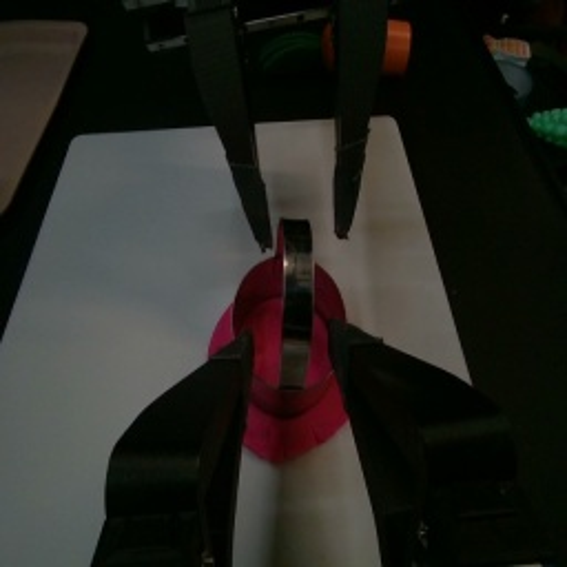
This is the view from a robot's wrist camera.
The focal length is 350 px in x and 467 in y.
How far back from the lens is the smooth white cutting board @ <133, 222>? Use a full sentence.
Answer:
The estimated depth of the smooth white cutting board @ <133, 222> from the camera is 23.5 centimetres.
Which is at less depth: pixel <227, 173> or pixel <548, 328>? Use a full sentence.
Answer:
Checking pixel <227, 173> against pixel <548, 328>, the one with less depth is pixel <548, 328>.
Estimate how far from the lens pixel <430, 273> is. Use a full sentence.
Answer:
The photo places pixel <430, 273> at a depth of 21.4 centimetres.
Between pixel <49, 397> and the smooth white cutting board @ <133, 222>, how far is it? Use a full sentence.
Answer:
The straight-line distance between the smooth white cutting board @ <133, 222> and pixel <49, 397> is 9.6 centimetres.
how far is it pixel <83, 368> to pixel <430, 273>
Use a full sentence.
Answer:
In the real scene, pixel <83, 368> and pixel <430, 273> are separated by 20.8 centimetres, point to point.
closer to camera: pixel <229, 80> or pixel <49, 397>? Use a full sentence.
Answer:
Of pixel <229, 80> and pixel <49, 397>, nearest the camera position is pixel <229, 80>.
